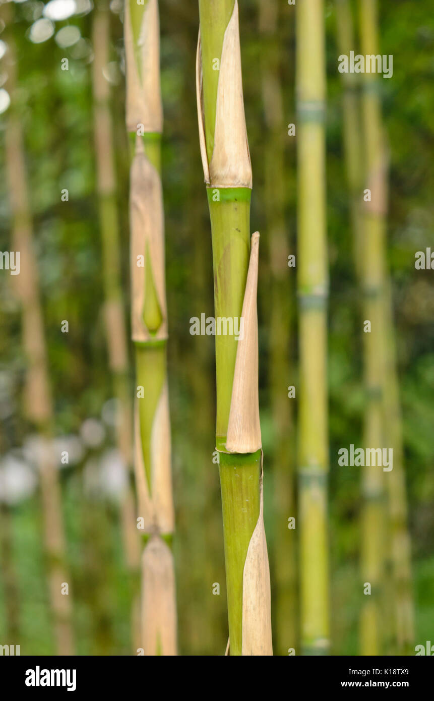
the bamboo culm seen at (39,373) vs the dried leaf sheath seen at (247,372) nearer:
dried leaf sheath
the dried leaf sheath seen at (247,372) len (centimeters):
14
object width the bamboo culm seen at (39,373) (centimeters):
3
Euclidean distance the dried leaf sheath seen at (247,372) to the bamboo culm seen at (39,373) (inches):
30
